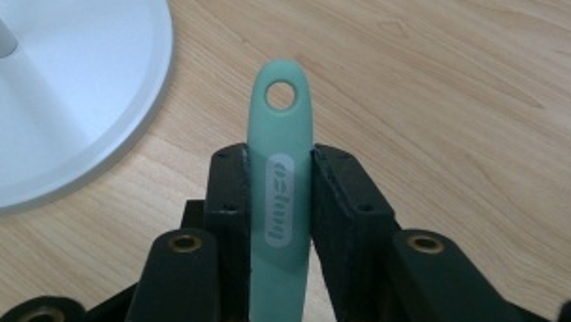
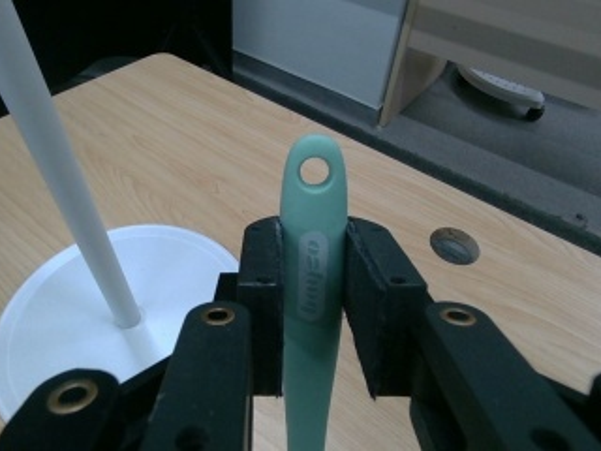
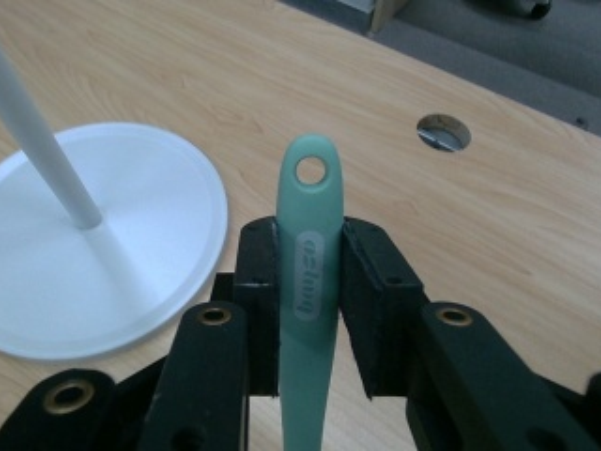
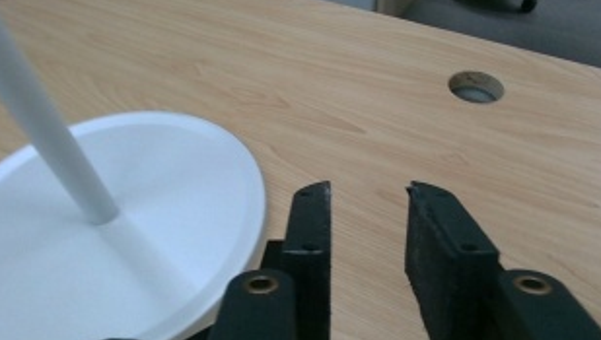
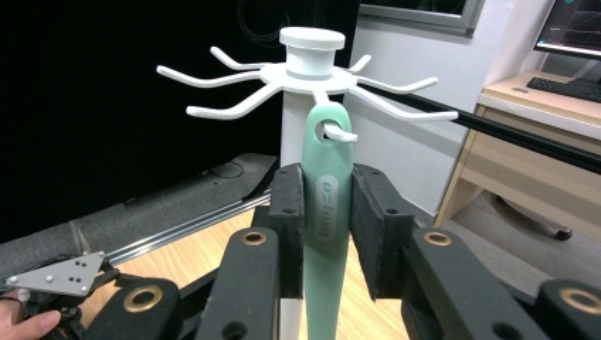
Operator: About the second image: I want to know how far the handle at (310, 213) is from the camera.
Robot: About 0.096m.
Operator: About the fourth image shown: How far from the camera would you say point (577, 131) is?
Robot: About 0.327m.
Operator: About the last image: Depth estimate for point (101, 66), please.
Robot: About 1.145m.
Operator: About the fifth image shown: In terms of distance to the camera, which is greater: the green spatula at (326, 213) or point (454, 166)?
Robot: Point (454, 166).
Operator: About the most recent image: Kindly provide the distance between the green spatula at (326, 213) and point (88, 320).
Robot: About 0.522m.
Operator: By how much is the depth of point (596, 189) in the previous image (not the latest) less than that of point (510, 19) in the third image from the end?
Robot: 1.338m.
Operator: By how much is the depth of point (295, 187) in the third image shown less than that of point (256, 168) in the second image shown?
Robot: 0.386m.
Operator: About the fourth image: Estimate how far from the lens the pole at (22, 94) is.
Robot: About 0.207m.
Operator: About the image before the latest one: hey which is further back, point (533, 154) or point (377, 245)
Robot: Point (533, 154).
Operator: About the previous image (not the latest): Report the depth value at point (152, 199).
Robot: About 0.289m.
